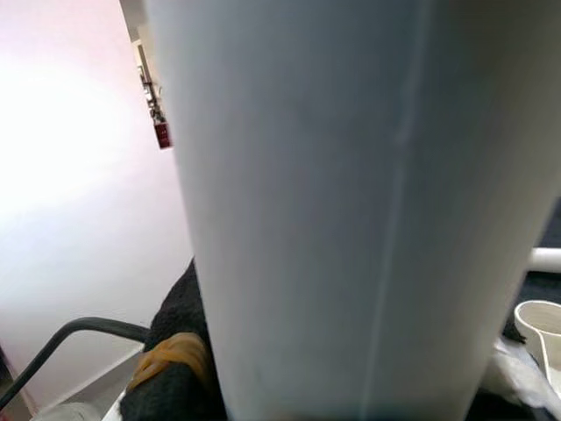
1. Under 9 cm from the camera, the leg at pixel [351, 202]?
yes
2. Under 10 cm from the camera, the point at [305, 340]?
yes
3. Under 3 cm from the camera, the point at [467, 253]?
no
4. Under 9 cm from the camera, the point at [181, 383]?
yes
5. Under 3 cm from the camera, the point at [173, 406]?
no
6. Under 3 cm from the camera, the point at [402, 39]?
no
